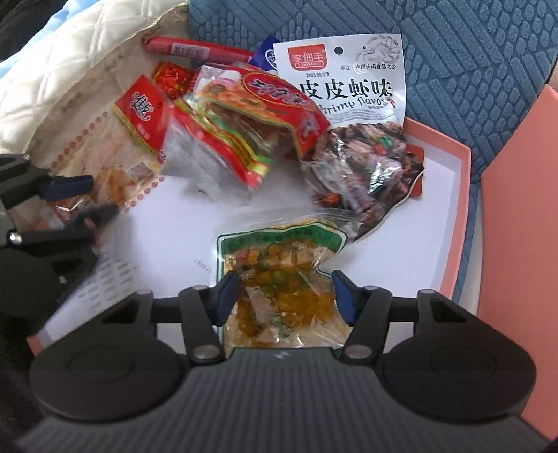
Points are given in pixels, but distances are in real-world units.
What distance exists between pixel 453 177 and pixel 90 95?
358mm

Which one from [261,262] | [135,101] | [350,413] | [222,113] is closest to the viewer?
[350,413]

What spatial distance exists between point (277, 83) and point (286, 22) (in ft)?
0.338

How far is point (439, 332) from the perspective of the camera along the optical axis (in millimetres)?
57

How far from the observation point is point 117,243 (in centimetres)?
19.4

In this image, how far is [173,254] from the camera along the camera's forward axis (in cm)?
18.8

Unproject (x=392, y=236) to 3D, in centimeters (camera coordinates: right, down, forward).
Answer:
(8.1, 1.4, 18.2)

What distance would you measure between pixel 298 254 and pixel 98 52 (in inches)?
10.27

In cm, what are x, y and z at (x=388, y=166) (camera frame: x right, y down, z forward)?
(7.5, -3.8, 17.4)

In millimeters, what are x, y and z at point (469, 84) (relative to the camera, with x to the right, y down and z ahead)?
(158, -115, 155)

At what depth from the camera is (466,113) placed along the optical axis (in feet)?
0.575

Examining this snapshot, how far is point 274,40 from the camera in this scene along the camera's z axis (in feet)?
0.772

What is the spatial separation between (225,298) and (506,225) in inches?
7.20

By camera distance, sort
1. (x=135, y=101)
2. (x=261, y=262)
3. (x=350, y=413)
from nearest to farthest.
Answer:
(x=350, y=413), (x=261, y=262), (x=135, y=101)

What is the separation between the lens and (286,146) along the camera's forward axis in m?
0.193

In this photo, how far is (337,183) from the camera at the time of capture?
18.4 centimetres

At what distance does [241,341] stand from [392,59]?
25.6cm

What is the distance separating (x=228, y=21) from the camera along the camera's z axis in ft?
0.753

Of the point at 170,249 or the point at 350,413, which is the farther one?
the point at 170,249

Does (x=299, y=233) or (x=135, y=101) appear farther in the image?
(x=135, y=101)

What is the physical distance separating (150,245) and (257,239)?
10.7 centimetres

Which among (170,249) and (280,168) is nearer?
(170,249)

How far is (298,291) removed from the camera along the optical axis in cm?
13.8
